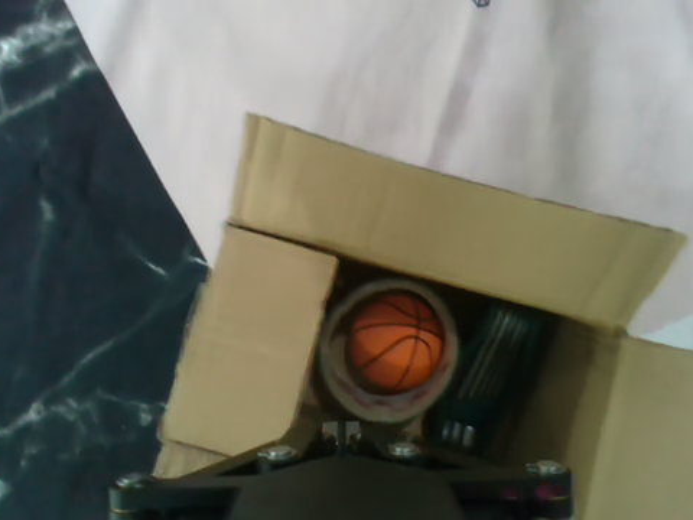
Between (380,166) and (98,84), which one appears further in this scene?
(98,84)

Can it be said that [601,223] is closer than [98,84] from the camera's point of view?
Yes

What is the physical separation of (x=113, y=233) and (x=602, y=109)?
0.349 m

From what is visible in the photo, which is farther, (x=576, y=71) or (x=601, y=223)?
(x=576, y=71)

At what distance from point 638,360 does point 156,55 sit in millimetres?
354

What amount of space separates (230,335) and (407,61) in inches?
9.64

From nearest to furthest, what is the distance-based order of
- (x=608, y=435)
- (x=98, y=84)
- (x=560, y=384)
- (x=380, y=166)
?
(x=380, y=166), (x=608, y=435), (x=560, y=384), (x=98, y=84)

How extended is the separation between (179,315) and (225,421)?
0.516ft

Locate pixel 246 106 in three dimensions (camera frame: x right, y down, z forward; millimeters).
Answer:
(-69, -106, 449)

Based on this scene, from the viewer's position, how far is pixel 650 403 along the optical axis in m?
0.314

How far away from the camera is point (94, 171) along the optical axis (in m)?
0.445

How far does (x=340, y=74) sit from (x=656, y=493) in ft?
1.034

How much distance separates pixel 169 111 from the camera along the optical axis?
0.447 m

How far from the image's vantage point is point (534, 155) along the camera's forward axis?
0.455 m

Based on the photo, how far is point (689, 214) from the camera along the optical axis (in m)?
0.458

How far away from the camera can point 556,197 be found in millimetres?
456

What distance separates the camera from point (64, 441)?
0.447 meters

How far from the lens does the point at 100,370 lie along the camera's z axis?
448 mm

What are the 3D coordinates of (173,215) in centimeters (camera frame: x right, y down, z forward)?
(-11.8, -3.0, 44.8)

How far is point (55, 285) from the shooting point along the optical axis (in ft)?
1.462

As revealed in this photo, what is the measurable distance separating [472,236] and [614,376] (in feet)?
0.337

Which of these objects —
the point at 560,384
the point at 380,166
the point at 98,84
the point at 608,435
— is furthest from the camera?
the point at 98,84

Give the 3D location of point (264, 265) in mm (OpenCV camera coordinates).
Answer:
(-38, 2, 306)
